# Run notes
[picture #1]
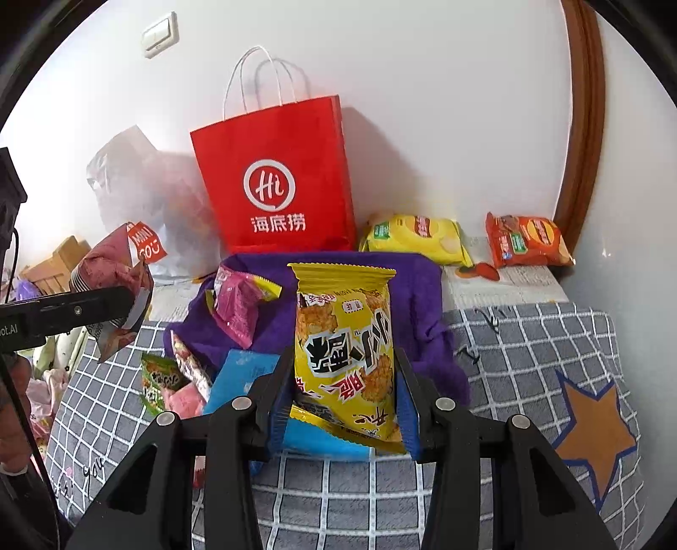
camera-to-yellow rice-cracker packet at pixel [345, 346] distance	4 inches.
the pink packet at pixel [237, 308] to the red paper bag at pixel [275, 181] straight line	7 inches.
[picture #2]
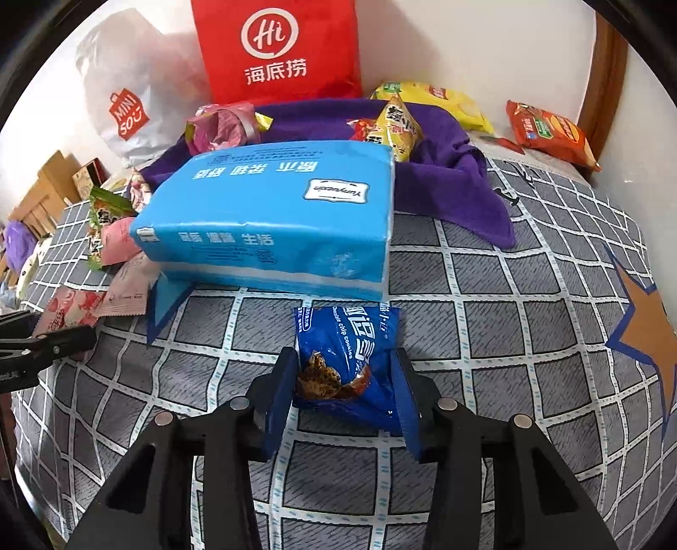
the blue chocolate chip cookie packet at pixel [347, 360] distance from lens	4 inches.
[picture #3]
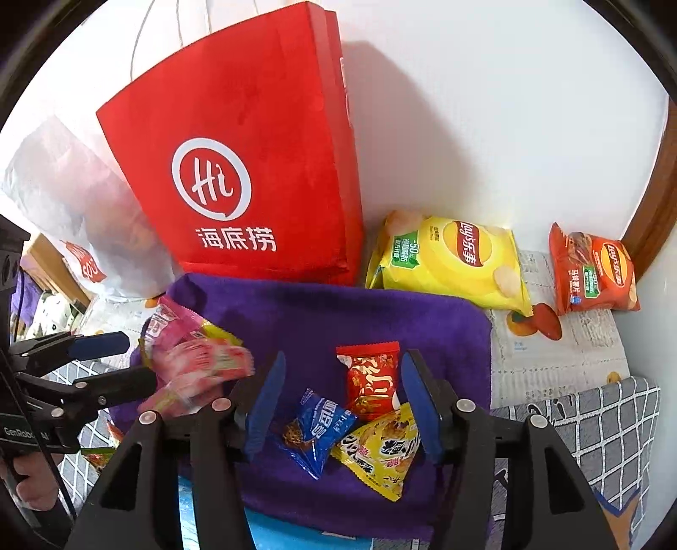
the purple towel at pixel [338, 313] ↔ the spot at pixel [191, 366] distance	6 inches.
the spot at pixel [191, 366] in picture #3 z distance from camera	7 inches.
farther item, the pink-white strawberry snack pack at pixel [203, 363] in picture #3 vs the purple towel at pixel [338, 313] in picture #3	The purple towel.
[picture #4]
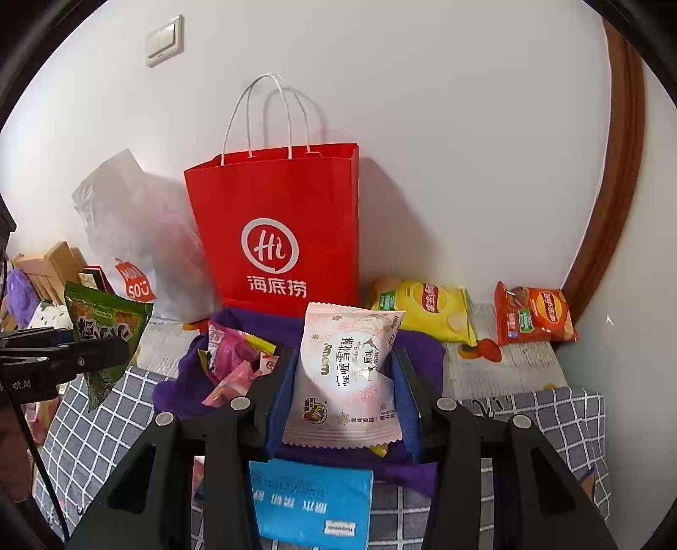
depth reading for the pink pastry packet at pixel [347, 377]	4 inches.
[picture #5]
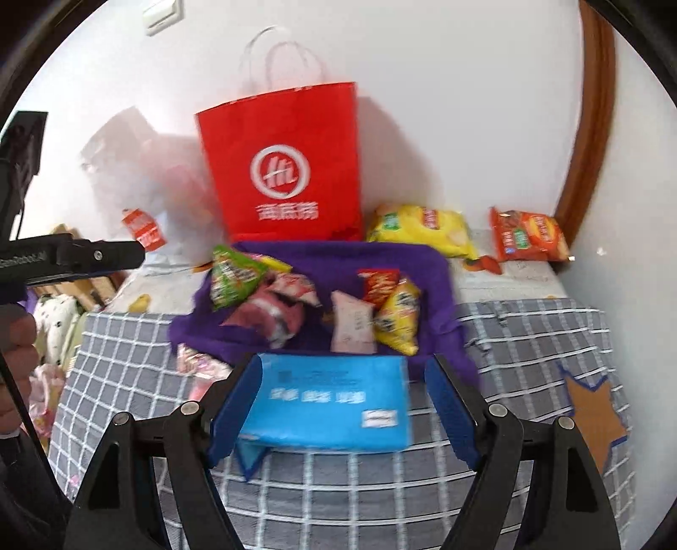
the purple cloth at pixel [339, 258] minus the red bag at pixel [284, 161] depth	3 inches.
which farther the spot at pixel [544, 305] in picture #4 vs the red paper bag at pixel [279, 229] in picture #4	The spot at pixel [544, 305] in picture #4.
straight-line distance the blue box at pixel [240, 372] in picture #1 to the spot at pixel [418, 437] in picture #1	8 inches.
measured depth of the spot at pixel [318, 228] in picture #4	12 inches.
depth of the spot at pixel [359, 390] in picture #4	4 inches.
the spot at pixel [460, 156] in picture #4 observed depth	13 inches.
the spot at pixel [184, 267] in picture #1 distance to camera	17 inches.
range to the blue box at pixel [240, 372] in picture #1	9 inches.
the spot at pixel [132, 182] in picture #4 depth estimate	11 inches.
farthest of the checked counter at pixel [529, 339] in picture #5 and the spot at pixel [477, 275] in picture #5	The spot at pixel [477, 275] in picture #5.
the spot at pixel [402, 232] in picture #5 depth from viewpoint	16 inches.
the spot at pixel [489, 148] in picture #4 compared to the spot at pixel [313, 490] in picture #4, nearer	The spot at pixel [313, 490] in picture #4.
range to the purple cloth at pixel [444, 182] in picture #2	6 inches.
